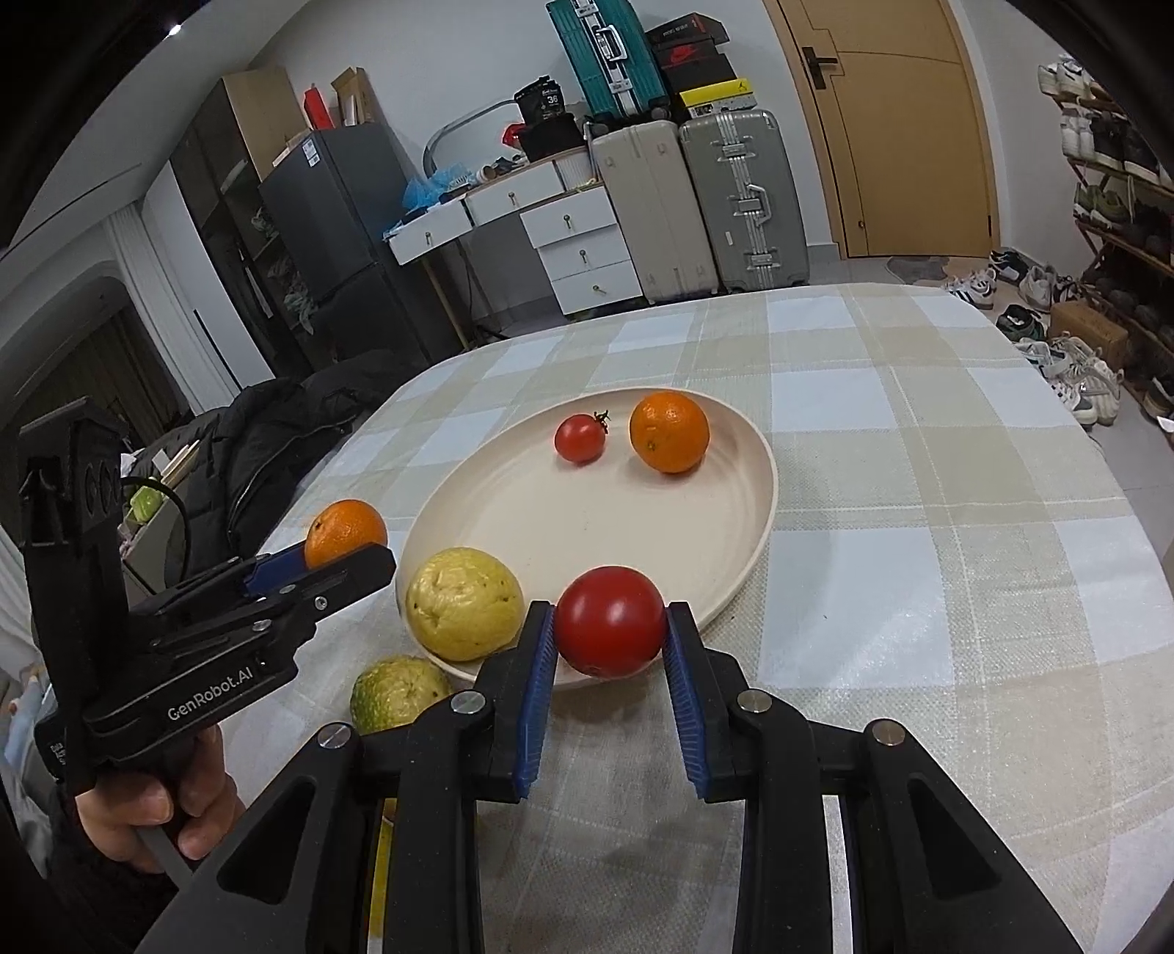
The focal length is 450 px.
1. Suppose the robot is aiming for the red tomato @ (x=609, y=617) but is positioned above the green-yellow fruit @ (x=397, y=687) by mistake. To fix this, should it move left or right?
Right.
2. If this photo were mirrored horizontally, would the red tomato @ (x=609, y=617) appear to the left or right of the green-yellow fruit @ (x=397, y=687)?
Left.
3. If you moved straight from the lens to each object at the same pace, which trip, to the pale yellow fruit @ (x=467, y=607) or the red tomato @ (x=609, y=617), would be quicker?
The red tomato.
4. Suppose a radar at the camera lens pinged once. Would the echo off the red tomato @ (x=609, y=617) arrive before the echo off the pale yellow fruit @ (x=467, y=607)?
Yes.
